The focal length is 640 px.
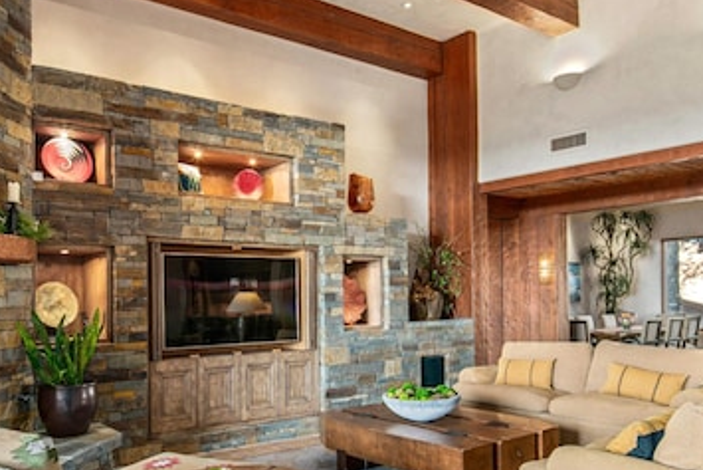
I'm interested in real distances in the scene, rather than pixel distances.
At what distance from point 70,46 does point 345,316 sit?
3.67 metres

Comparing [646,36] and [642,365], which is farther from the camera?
[646,36]

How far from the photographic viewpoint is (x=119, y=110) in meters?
5.15

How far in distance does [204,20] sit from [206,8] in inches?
8.8

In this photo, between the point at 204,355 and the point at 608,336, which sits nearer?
the point at 204,355

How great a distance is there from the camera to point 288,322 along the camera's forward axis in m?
6.12

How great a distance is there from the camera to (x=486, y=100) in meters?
8.25

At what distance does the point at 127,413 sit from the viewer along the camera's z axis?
483 cm

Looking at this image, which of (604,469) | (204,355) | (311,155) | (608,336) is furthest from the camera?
(608,336)

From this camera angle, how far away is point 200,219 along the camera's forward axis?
5.52 metres

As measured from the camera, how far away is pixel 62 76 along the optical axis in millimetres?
4856

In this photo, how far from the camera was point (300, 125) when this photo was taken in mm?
6360

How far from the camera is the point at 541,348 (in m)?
6.12

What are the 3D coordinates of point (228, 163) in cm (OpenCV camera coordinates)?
(-122, -69, 627)

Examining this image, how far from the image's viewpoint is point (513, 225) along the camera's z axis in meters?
9.16

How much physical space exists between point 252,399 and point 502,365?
2365 millimetres

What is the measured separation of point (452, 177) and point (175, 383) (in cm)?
464

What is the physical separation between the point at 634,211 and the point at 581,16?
584 cm

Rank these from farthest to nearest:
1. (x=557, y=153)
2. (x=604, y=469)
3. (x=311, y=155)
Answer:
(x=557, y=153)
(x=311, y=155)
(x=604, y=469)

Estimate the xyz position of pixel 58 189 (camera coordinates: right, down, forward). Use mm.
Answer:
(-2265, -353, 4759)

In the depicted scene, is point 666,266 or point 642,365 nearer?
point 642,365

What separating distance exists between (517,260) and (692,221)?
4.75m

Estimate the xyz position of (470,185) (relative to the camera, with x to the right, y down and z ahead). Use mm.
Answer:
(1417, -579, 8214)
